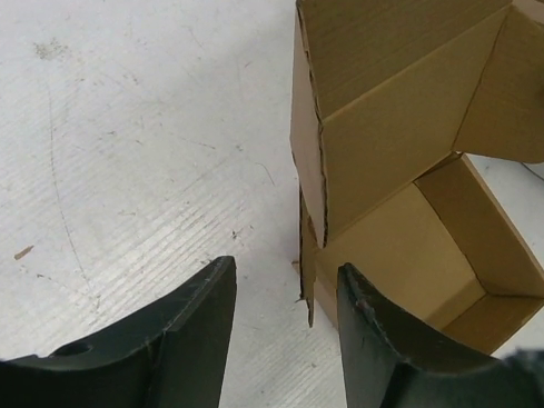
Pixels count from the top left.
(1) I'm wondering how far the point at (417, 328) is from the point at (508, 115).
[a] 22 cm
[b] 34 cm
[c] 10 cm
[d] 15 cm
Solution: [d] 15 cm
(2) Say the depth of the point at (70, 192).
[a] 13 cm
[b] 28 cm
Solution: [b] 28 cm
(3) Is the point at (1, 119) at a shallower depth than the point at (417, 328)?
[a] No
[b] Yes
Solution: [a] No
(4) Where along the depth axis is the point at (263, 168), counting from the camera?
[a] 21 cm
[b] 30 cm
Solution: [b] 30 cm
